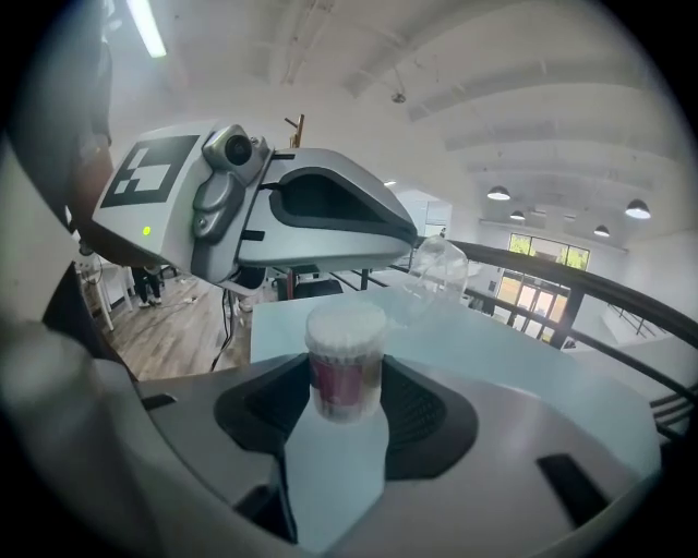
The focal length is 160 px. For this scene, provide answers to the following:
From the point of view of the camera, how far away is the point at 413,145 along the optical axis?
3.103m

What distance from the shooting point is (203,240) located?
9.5 centimetres

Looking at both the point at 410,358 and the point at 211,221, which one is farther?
the point at 410,358

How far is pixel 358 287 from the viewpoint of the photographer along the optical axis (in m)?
1.813

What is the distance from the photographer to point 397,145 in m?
3.052

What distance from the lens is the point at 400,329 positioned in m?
0.486

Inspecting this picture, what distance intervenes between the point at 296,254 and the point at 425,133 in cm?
470.7

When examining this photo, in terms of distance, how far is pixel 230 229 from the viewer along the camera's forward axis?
9.9 cm

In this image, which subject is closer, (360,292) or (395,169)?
(360,292)

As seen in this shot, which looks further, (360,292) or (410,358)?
(360,292)

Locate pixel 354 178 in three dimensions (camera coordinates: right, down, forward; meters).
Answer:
(0.005, -0.073, 0.112)

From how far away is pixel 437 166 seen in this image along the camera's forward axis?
3560 millimetres

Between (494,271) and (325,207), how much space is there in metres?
7.154

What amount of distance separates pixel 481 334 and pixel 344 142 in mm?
3750

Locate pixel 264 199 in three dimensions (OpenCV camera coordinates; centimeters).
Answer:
(-6.0, -5.5, 10.5)

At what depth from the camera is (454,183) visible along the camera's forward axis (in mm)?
3969

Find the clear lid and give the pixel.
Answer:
(438, 270)

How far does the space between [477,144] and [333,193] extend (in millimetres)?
5102

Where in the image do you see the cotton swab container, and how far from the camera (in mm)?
(345, 366), 62 mm
